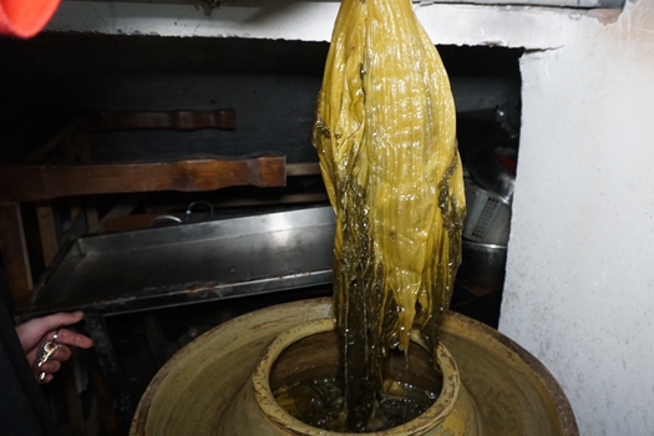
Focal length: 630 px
Edge to edge, the wooden table leg at [47, 231] spans 0.05 m.
When the pickled mustard greens at [388, 182] and the wooden table leg at [47, 231] are compared by distance to the camera, the closer is the pickled mustard greens.
In this photo, of the wooden plank at [162, 120] and the stainless steel tray, the more distant one is the wooden plank.
